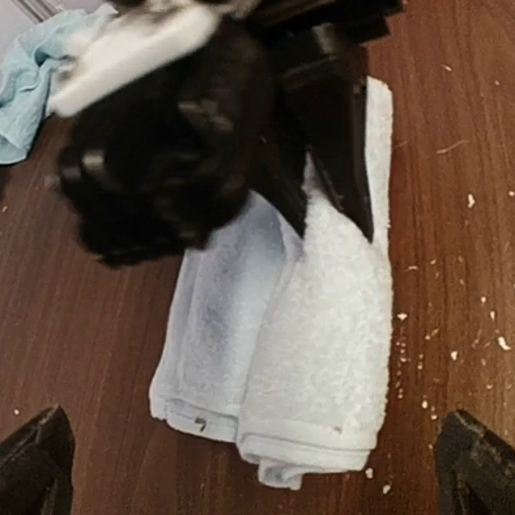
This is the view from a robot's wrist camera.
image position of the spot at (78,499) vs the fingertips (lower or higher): lower
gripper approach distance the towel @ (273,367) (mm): 38
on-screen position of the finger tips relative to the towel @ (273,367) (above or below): below
